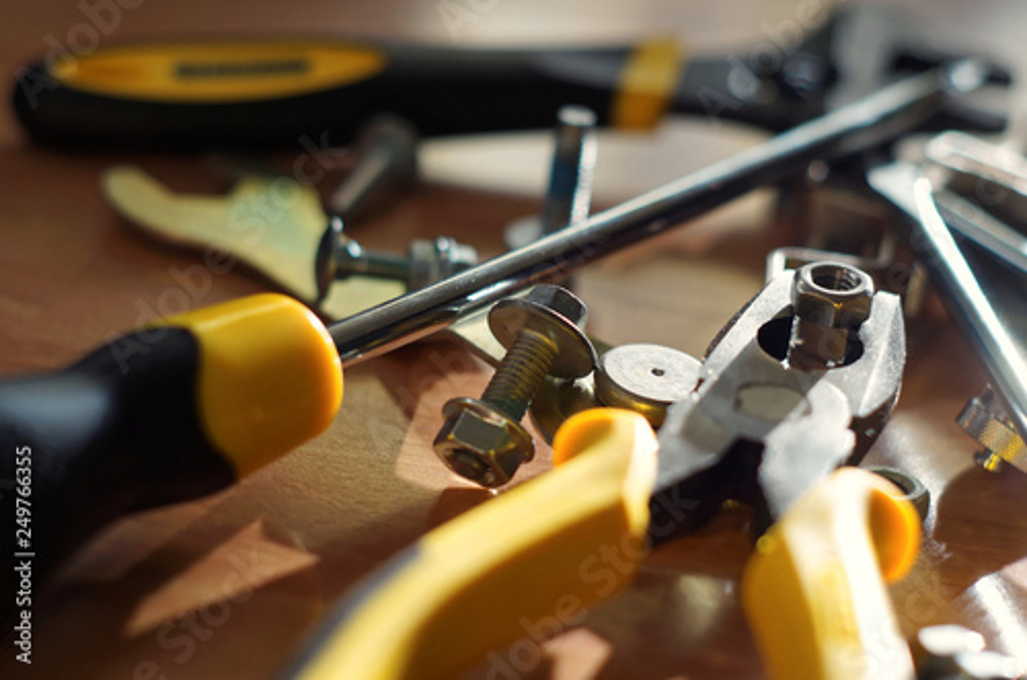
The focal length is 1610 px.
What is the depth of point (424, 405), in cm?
28.2
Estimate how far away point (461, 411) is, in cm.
24.6
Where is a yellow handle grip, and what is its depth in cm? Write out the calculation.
Pixel: (263, 376)
Edges: (249, 296), (278, 457)
Size in the image = sqrt((278 - 249)^2 + (457 - 296)^2) = 164 px
True size: about 2.3 cm
Distance from the camera = focal length * true size / size in the image = 1610 * 2.3 / 164 = 22.6 cm
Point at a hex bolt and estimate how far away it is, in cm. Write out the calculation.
Pixel: (514, 385)
Edges: (463, 475), (567, 290)
Size in the image = sqrt((567 - 463)^2 + (475 - 290)^2) = 212 px
True size: about 3.3 cm
Distance from the camera = focal length * true size / size in the image = 1610 * 3.3 / 212 = 25.1 cm
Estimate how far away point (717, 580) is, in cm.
24.8
